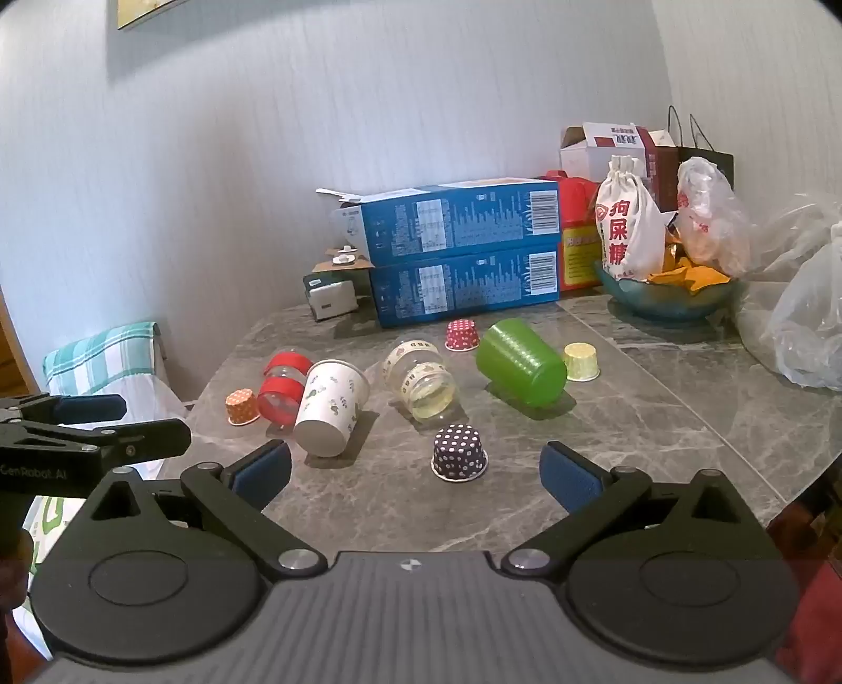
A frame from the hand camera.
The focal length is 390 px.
Question: Could you tell me the width of the white paper cup near [337, 388]? (in metres)
Answer: approx. 0.056 metres

Question: Could you tell me the width of the green plastic cup near [513, 357]? (in metres)
Answer: approx. 0.063 metres

Question: How long is the green plastic cup near [513, 357] at its longest point? (in metres)
Answer: approx. 0.098 metres

Question: Need to know how long the white paper cup near [337, 388] is before moving on. (in metres)
Answer: approx. 0.099 metres

Question: What's the distance from my viewpoint to the bowl? (in metres)
Answer: approx. 0.463 metres

Question: What distance is there between the bowl near [656, 302] and the green plastic cup near [513, 357]? (in metres)
Answer: approx. 0.261 metres

